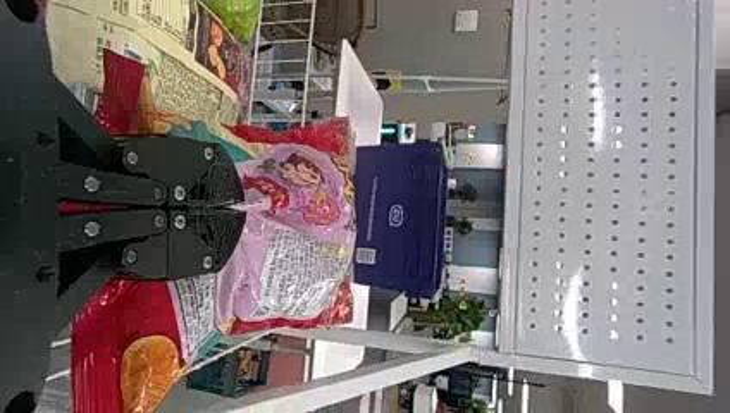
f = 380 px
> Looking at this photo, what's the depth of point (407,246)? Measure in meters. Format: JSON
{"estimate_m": 1.26}
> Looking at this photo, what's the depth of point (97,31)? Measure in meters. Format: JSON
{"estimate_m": 0.26}
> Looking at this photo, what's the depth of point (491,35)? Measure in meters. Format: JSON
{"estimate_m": 2.08}
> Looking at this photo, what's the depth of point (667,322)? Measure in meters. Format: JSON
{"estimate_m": 0.37}
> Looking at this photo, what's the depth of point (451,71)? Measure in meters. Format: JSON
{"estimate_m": 2.13}
